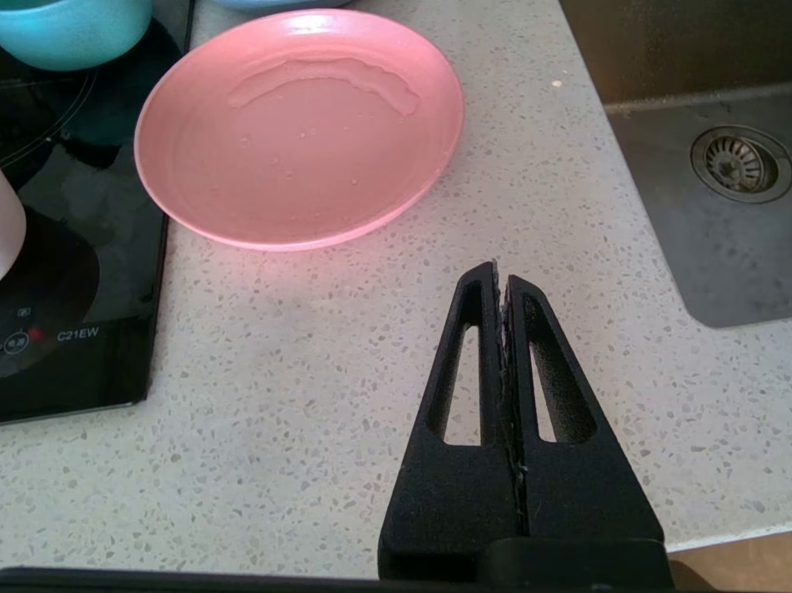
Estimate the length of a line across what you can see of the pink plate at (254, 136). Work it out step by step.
Physical size ≈ 19.9 cm
Opposite edges: (135, 151), (463, 110)
Apparent size = sqrt((463 - 135)^2 + (151 - 110)^2) = 331 px
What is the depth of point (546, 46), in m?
0.393
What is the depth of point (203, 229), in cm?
29.7
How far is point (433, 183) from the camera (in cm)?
30.7
